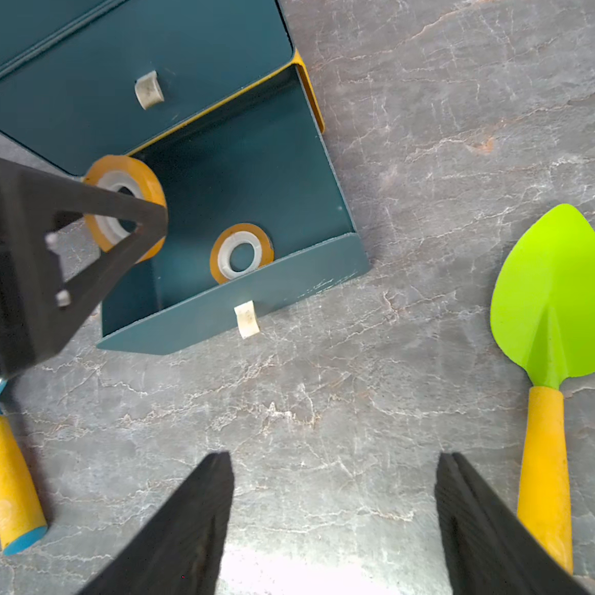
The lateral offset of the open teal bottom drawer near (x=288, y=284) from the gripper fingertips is 3.0 centimeters to the left.
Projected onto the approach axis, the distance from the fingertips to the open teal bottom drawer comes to 14.7 centimeters.
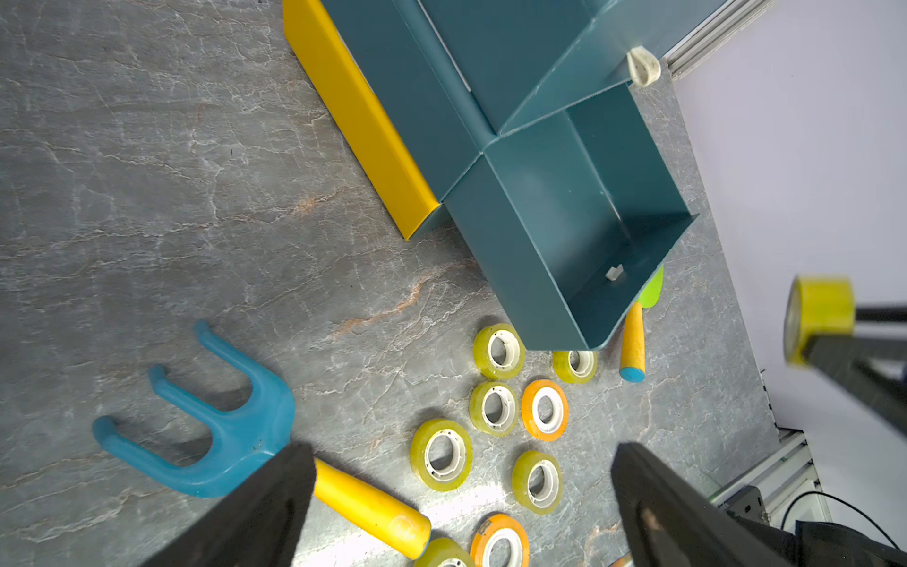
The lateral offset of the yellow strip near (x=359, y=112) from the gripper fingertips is 7.5 centimeters to the left.
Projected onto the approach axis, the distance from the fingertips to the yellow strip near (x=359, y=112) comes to 20.9 centimeters.
